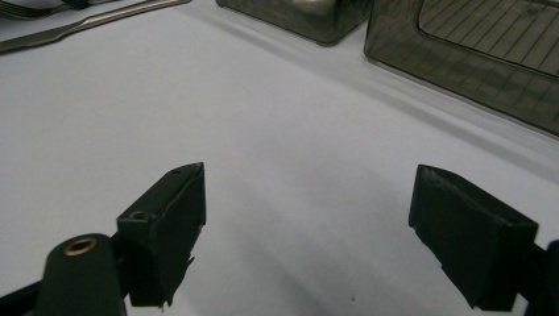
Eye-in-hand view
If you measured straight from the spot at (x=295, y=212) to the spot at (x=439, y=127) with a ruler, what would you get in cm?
10.0 centimeters.
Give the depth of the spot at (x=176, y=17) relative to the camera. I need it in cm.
28.6 centimeters.
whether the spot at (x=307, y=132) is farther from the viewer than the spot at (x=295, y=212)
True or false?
True.
